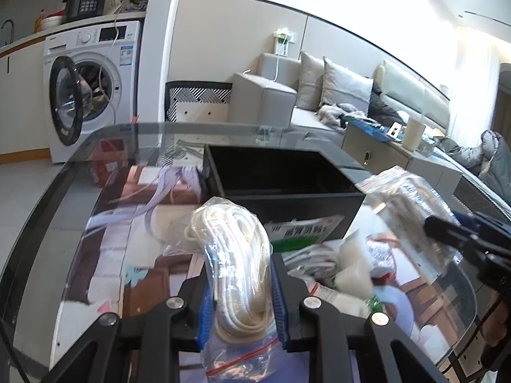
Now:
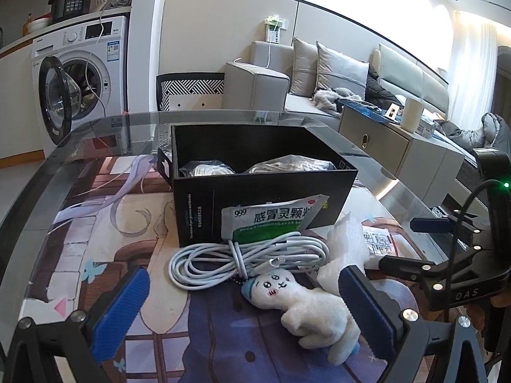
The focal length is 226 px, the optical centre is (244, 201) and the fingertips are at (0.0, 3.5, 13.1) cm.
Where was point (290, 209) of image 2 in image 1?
[313, 227]
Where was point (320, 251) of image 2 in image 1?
[337, 261]
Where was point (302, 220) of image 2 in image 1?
[321, 235]
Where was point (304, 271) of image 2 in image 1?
[321, 276]
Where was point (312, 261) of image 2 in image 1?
[328, 269]
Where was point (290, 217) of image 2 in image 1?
[312, 233]
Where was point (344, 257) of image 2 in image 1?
[356, 265]
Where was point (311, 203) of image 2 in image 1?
[330, 222]
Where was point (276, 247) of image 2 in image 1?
[302, 257]
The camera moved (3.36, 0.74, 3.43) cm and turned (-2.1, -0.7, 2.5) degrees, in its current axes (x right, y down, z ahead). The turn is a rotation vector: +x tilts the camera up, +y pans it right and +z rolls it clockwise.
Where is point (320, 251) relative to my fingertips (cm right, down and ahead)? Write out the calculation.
Same point in image 1: (337, 261)
Lens distortion: too large to triangulate
Estimated depth ~ 16.0 cm
Right of the camera ~ 5.7 cm
Down from the camera ~ 3.8 cm
From the fingertips = (right, down, depth) - fingertips = (5.7, 3.8, 16.0) - (0.0, 3.5, 13.1) = (5.7, 0.3, 2.9) cm
Between the fingers? no
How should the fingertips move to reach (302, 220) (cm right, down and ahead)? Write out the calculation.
Same point in image 1: (321, 235)
Lens distortion: too large to triangulate
Estimated depth ~ 18.7 cm
Right of the camera = (x - centre x) * depth / focal length = (302 - 244) * 18.7 / 226 = 4.8 cm
Down from the camera = (y - centre y) * depth / focal length = (220 - 201) * 18.7 / 226 = 1.6 cm
From the fingertips = (right, down, depth) - fingertips = (4.8, 1.6, 18.7) - (0.0, 3.5, 13.1) = (4.8, -1.9, 5.6) cm
Between the fingers? no
